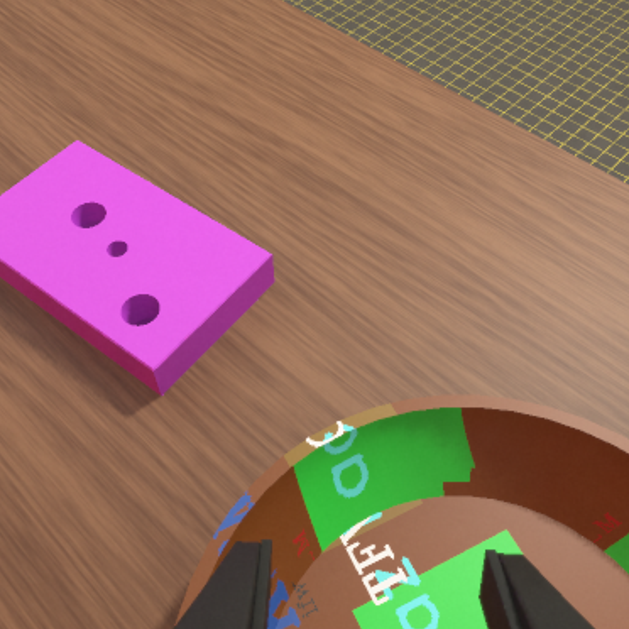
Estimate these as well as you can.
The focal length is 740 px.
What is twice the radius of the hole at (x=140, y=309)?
about 1.2 cm
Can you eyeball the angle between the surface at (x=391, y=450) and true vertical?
about 36 degrees
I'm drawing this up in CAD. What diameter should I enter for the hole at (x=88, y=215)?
about 1.2 cm
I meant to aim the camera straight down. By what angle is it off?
about 36 degrees
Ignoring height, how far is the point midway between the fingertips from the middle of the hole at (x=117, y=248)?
about 14.0 cm
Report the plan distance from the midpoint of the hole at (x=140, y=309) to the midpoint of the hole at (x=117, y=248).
about 2.6 cm
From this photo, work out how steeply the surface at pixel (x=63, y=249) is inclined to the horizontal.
about 0 degrees
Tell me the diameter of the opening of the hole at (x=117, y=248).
about 0.7 cm
